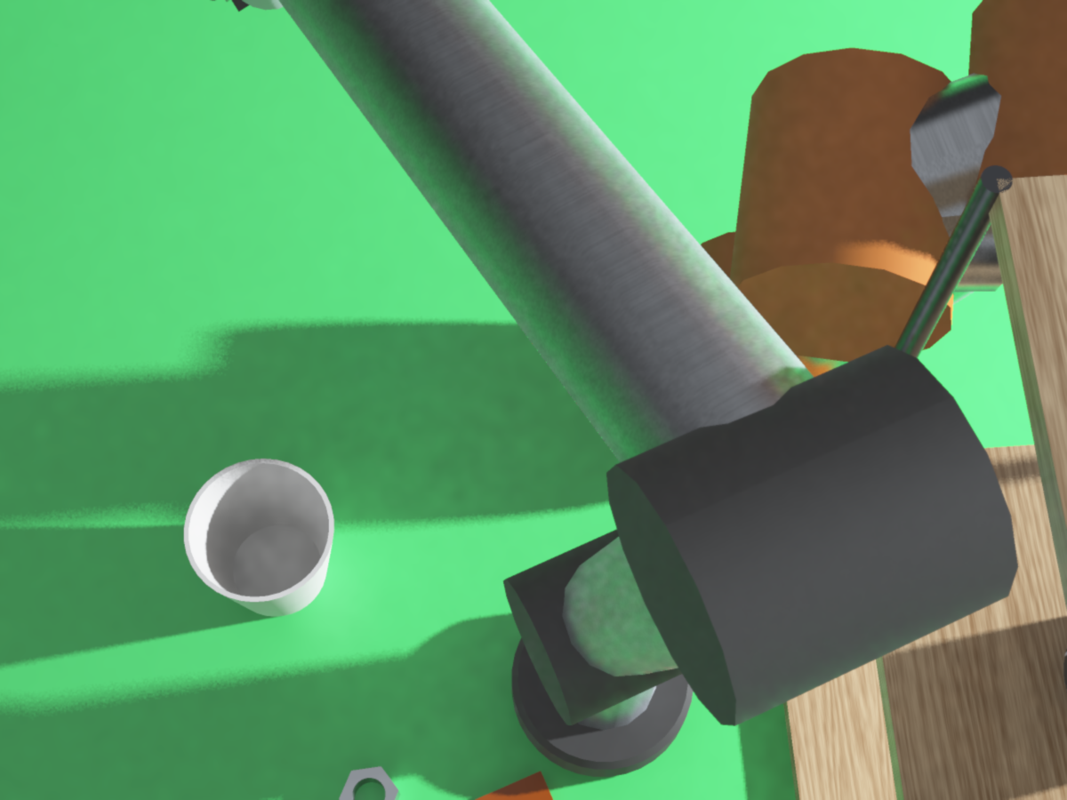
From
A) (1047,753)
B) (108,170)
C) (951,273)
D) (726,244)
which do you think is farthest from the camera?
(108,170)

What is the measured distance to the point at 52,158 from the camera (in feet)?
4.045

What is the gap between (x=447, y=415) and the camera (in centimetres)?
116.0

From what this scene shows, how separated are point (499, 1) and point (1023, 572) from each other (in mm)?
661

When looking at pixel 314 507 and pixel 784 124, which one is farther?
pixel 314 507

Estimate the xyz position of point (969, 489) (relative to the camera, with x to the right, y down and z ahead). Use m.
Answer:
(0.125, 0.026, 0.488)

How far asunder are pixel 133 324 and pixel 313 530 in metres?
0.208

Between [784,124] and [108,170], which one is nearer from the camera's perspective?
[784,124]

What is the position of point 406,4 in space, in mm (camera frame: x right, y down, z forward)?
(-47, -148, 637)

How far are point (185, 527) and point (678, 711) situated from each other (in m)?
0.324

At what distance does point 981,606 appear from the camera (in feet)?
1.686

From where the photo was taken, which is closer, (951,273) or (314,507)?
(951,273)

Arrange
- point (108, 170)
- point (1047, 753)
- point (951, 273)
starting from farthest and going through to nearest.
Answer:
point (108, 170) → point (1047, 753) → point (951, 273)

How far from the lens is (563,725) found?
1046 millimetres

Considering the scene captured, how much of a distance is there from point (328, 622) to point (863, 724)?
0.348 m

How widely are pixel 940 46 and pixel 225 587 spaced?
661mm

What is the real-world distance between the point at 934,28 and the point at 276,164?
502 millimetres

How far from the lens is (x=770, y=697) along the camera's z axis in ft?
1.628

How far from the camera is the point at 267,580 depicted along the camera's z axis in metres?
1.111

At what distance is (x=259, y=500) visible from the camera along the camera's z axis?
1094mm

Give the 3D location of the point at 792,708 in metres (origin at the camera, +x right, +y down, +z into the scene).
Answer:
(0.163, 0.194, 1.071)

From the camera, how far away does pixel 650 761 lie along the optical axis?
1062 millimetres

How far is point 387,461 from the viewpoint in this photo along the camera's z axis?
3.763ft
